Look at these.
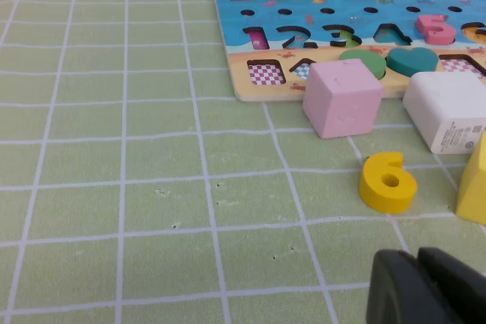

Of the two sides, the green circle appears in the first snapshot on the right.
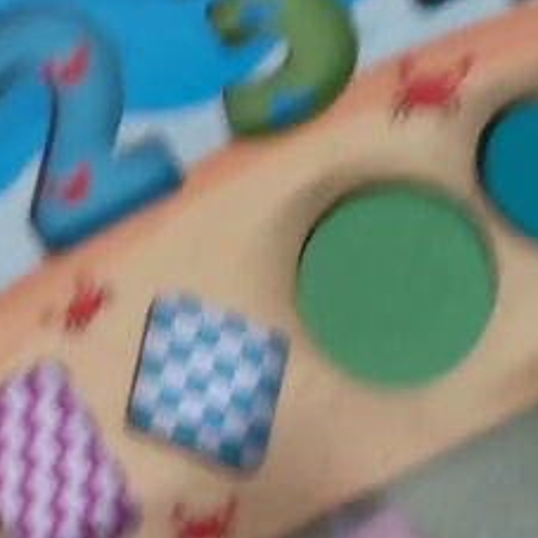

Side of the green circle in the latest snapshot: right.
